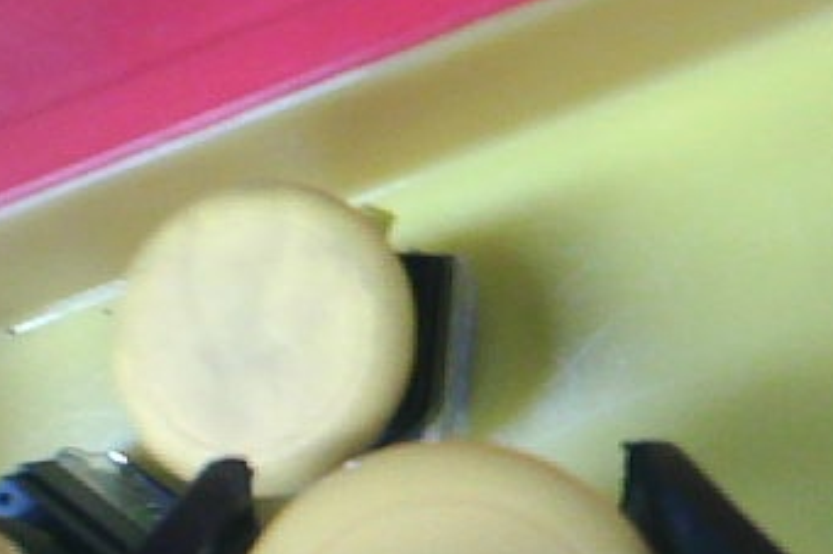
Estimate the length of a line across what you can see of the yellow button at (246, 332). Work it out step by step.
Physical size ≈ 3.6 cm
Edge pixels: (119, 306), (409, 367)
Apparent size = sqrt((409 - 119)^2 + (367 - 306)^2) = 296 px
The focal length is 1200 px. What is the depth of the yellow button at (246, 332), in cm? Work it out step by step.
Distance from the camera = focal length * physical size / apparent size = 1200 * 3.6 / 296 = 14.6 cm
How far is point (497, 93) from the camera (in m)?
0.21
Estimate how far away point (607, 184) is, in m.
0.22
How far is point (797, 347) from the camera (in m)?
0.21
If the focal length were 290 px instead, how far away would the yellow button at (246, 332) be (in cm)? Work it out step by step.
Distance from the camera = focal length * physical size / apparent size = 290 * 3.6 / 296 = 3.5 cm
